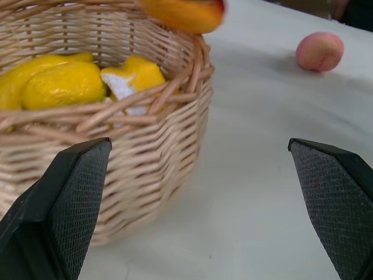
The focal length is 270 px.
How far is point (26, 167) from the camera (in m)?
0.123
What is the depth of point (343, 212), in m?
0.071
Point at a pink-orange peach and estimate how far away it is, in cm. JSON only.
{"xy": [318, 52], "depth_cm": 38.8}
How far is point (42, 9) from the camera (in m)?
0.237
